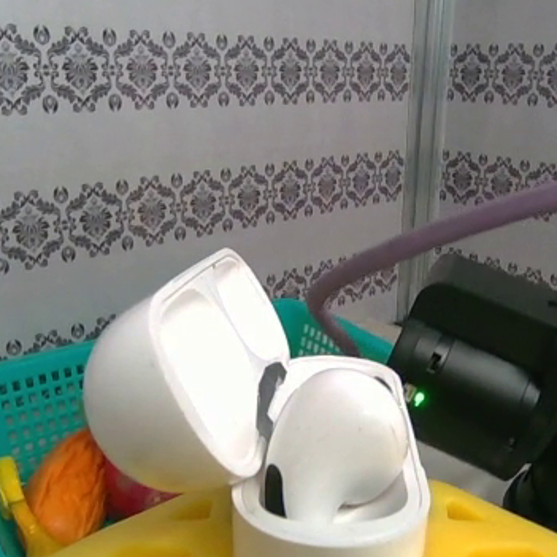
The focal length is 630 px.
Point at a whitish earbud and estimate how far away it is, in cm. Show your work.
Pixel: (340, 443)
Edge pixels: (275, 428), (400, 470)
Apparent size = sqrt((400 - 275)^2 + (470 - 428)^2) = 132 px
Physical size ≈ 1.4 cm
Distance = focal length * physical size / apparent size = 630 * 1.4 / 132 = 6.7 cm
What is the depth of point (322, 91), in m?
0.735
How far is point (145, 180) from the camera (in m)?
0.612
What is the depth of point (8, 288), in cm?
55.1
